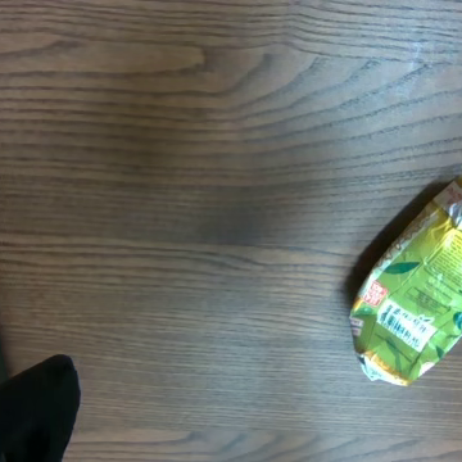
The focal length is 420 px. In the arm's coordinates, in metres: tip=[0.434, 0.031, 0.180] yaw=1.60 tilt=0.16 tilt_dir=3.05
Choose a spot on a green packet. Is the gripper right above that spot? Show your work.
Green packet: pixel (438, 271)
Where the gripper would land: (284, 198)
Error right in the picture ≈ 0.090 m
Error up in the picture ≈ -0.033 m
Picture right, in the arm's axes = (cos(yaw), sin(yaw)) = (cos(1.60), sin(1.60)) = (-0.029, 1.000)
Picture up, in the arm's axes = (-sin(yaw), cos(yaw)) = (-1.000, -0.029)
Move = error right * picture right + error up * picture up = 0.090 * (-0.029, 1.000) + (-0.033) * (-1.000, -0.029) = (0.030, 0.091) m
New position = tip + move = (0.434, 0.031) + (0.030, 0.091) = (0.464, 0.122) m
Distance to move = sqrt(0.030^2 + 0.091^2) = 0.096 m
Lined up (within 0.02 m)? 0.096 >= 0.02, so no
